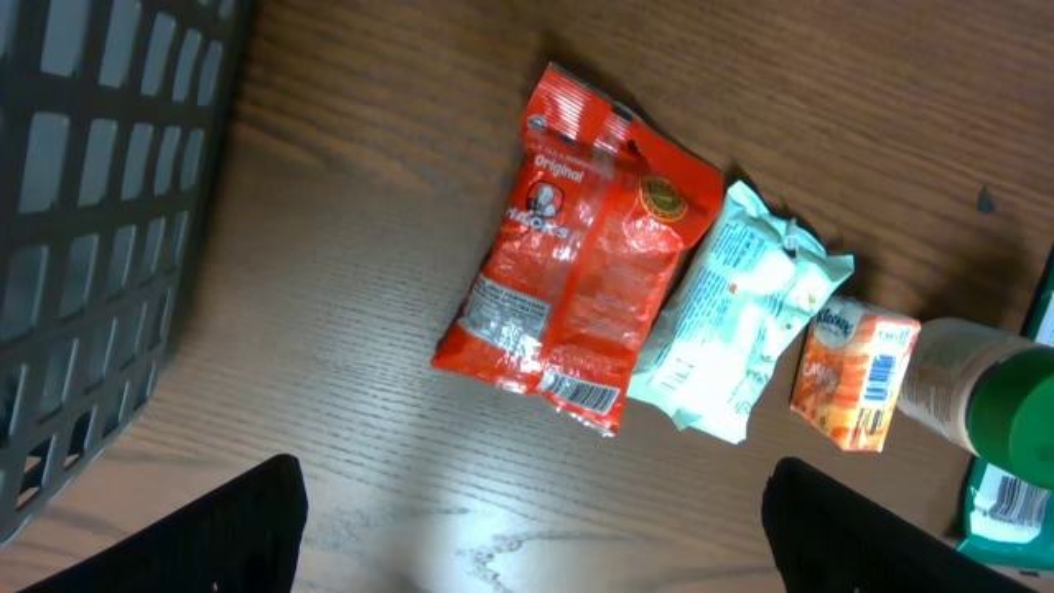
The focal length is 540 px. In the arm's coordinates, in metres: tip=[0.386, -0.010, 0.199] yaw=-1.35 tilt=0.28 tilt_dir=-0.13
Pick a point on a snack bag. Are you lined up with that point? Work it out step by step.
Snack bag: pixel (616, 196)
Going straight down, the gripper lands at: (493, 297)
Gap right in the image ≈ 0.059 m
Gap up in the image ≈ 0.049 m
Image right, in the arm's axes = (cos(yaw), sin(yaw)) = (cos(-1.35), sin(-1.35)) = (0.219, -0.976)
Image up, in the arm's axes = (-sin(yaw), cos(yaw)) = (0.976, 0.219)
Move = gap right * image right + gap up * image up = 0.059 * (0.219, -0.976) + 0.049 * (0.976, 0.219) = (0.061, -0.047) m
Goal = tip + move = (0.386, -0.010) + (0.061, -0.047) = (0.447, -0.057) m
Distance to move = sqrt(0.061^2 + (-0.047)^2) = 0.077 m
Lined up (within 0.02 m)? 0.077 >= 0.02, so no
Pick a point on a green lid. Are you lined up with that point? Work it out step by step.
Green lid: pixel (1012, 406)
Going straight down, the gripper lands at: (493, 297)
Gap right in the image ≈ 0.246 m
Gap up in the image ≈ -0.046 m
Image right, in the arm's axes = (cos(yaw), sin(yaw)) = (cos(-1.35), sin(-1.35)) = (0.219, -0.976)
Image up, in the arm's axes = (-sin(yaw), cos(yaw)) = (0.976, 0.219)
Move = gap right * image right + gap up * image up = 0.246 * (0.219, -0.976) + (-0.046) * (0.976, 0.219) = (0.009, -0.250) m
Goal = tip + move = (0.386, -0.010) + (0.009, -0.250) = (0.395, -0.260) m
Distance to move = sqrt(0.009^2 + (-0.250)^2) = 0.250 m
Lined up (within 0.02 m)? 0.250 >= 0.02, so no
